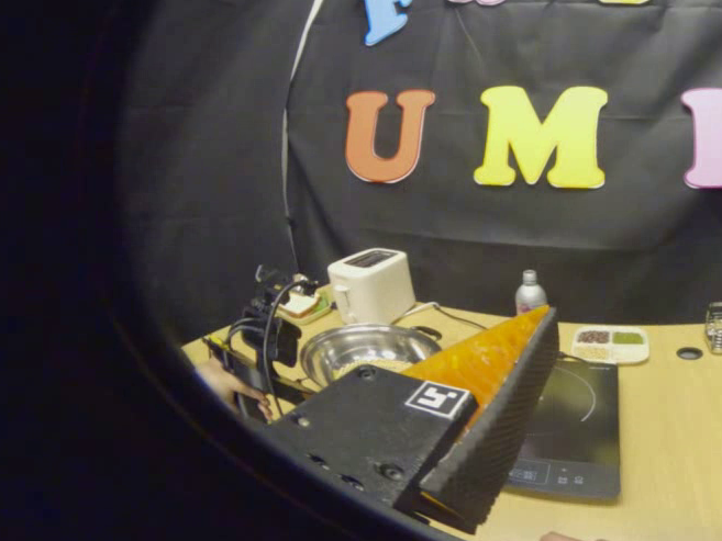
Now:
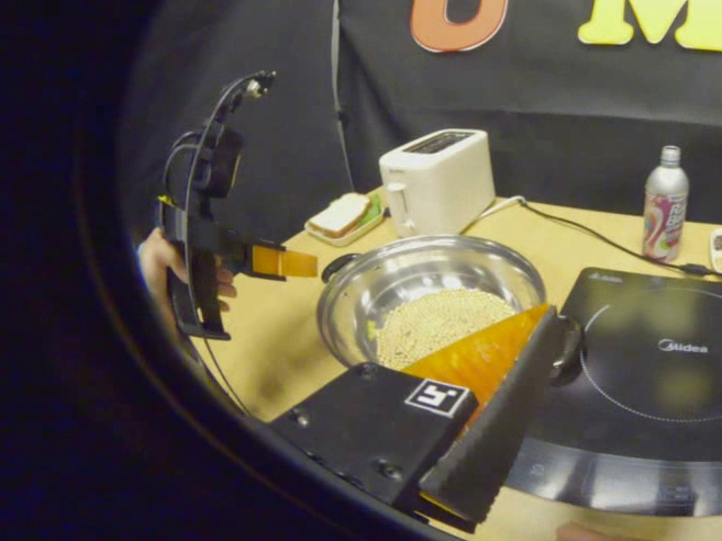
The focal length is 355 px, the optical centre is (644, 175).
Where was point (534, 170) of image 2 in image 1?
[444, 282]
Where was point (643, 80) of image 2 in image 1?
[525, 214]
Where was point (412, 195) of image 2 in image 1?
[353, 295]
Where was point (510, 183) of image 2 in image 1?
[426, 291]
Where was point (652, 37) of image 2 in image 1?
[529, 179]
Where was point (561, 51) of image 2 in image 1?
[462, 188]
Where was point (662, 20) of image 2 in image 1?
[536, 163]
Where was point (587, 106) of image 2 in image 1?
[482, 233]
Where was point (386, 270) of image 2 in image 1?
[344, 340]
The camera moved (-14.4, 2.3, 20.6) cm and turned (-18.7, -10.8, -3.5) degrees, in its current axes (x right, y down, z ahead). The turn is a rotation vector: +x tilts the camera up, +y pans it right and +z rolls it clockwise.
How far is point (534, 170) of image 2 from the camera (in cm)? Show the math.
Same point in image 1: (444, 282)
Lens distortion: too large to triangulate
Depth ≈ 81.9 cm
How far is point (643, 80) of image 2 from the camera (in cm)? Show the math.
Same point in image 1: (525, 214)
Lens distortion: too large to triangulate
Depth ≈ 73.5 cm
